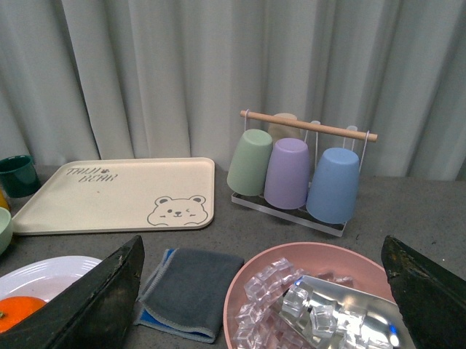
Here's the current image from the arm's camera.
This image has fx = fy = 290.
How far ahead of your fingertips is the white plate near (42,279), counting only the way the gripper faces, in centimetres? 20.4 centimetres.
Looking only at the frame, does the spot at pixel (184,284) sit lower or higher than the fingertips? Lower.
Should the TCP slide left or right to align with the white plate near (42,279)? Left.
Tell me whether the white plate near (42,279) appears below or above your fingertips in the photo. Below.
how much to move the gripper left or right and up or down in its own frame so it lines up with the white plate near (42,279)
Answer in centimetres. Left by 28.0 centimetres; down by 26.0 centimetres.
